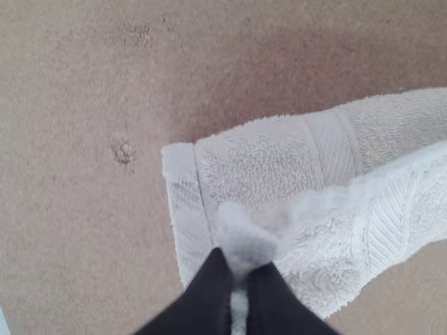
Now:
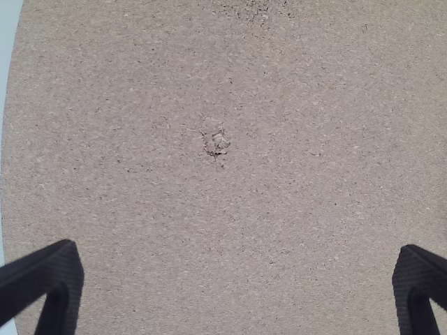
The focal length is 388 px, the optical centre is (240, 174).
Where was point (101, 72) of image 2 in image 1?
[31, 121]
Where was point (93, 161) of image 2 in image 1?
[37, 192]
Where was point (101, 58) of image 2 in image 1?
[29, 109]
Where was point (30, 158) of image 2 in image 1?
out of view
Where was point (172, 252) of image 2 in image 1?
[108, 261]
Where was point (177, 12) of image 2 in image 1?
[76, 58]
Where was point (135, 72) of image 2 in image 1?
[53, 116]
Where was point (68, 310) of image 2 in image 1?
on the gripper
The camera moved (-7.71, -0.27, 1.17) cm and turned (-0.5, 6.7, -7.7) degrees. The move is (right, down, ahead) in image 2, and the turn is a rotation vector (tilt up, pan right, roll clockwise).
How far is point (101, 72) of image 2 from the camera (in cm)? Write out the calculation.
In image 1: (31, 121)
Lens distortion: too large to triangulate
Depth by eye ≈ 17.4 cm
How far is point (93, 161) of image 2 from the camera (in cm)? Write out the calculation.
In image 1: (37, 192)
Lens distortion: too large to triangulate
Depth by eye ≈ 18.2 cm
